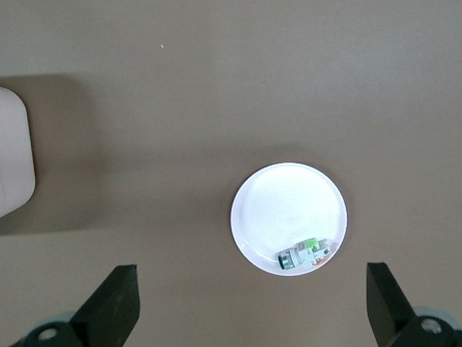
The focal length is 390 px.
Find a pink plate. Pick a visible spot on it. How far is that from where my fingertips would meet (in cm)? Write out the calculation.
Where the fingertips would meet: pixel (252, 271), depth ≈ 16.4 cm
Pink plate: pixel (266, 208), depth ≈ 62.5 cm
Forward = object depth - fingertip depth = 62.5 - 16.4 = 46.1 cm
Right of the fingertips ≈ -0.8 cm
Down from the fingertips ≈ 6.6 cm
Distance = √(forward² + right² + down²) = √(46.1² + (-0.8)² + 6.6²) = 46.6 cm
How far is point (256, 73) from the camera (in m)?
0.612
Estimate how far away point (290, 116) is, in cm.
61.8
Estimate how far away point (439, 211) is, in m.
0.627
